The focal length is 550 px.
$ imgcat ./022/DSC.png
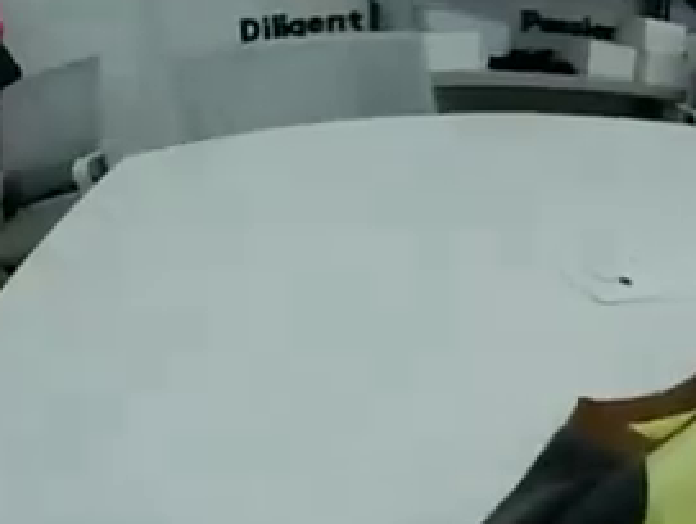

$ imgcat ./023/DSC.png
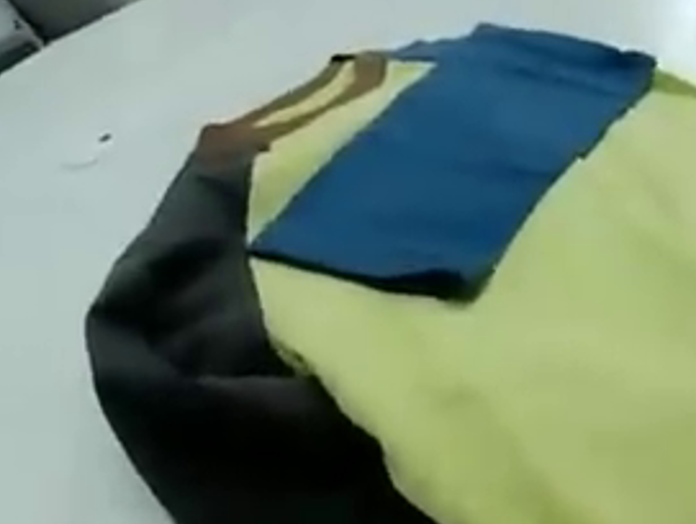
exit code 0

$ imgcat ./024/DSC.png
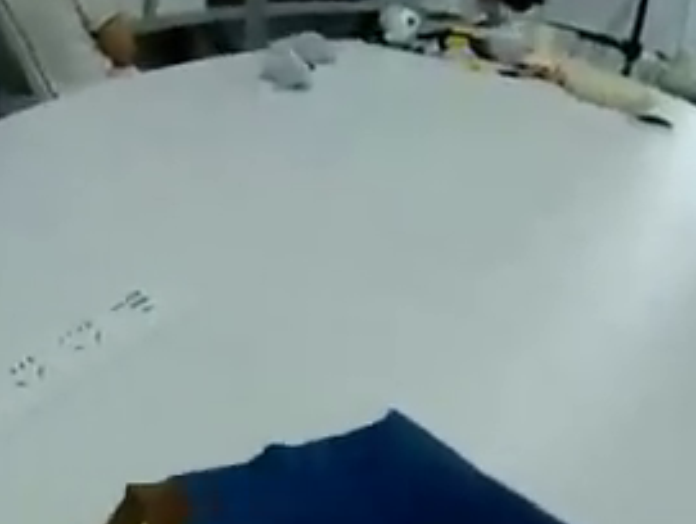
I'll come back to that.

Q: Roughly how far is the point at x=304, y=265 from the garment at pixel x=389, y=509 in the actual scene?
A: approximately 19.8 centimeters
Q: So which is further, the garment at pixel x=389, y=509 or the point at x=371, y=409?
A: the point at x=371, y=409
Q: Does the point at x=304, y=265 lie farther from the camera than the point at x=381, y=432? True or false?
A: true
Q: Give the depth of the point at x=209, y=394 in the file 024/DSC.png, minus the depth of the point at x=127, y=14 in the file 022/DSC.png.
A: -166.9 centimeters
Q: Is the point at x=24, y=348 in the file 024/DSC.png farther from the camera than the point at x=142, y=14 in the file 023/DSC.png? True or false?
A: false
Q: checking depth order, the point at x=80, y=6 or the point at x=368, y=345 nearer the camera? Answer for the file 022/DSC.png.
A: the point at x=368, y=345
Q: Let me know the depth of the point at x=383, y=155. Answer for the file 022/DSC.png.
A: approximately 64.1 centimeters
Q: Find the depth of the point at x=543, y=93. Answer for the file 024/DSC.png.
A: approximately 97.0 centimeters
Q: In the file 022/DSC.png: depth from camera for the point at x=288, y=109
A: approximately 92.6 centimeters
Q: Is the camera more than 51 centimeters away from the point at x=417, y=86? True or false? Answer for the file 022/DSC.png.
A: true
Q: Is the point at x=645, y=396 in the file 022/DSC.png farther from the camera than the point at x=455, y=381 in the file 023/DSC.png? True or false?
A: true
